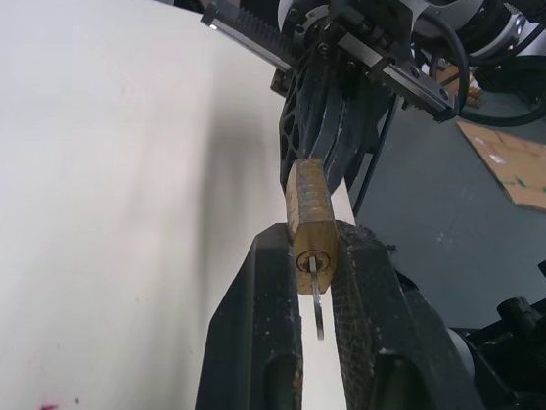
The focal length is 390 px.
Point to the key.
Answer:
(317, 316)

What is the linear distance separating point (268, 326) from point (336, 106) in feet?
0.336

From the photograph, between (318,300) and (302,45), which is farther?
(302,45)

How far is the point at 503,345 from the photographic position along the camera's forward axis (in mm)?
494

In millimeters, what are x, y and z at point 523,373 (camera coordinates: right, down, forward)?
(295, 199, 452)

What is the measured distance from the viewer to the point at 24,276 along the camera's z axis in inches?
7.43

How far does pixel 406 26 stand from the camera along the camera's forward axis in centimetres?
15.0

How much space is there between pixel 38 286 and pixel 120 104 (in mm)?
180

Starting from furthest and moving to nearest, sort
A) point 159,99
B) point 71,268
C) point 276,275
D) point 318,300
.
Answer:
point 159,99, point 71,268, point 318,300, point 276,275

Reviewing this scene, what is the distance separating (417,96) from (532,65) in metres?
0.171

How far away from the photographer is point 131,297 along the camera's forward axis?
0.651ft

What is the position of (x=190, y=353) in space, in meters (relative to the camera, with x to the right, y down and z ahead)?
(-0.040, 0.072, 0.187)

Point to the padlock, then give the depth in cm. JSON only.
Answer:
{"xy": [307, 203], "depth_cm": 8.9}

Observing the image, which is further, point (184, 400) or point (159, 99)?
point (159, 99)

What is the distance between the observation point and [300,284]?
0.307ft

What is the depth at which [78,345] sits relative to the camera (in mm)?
174

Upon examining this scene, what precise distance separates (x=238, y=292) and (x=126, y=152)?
23.3cm

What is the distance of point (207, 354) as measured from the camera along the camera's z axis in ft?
0.204

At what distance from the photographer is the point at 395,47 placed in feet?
0.476
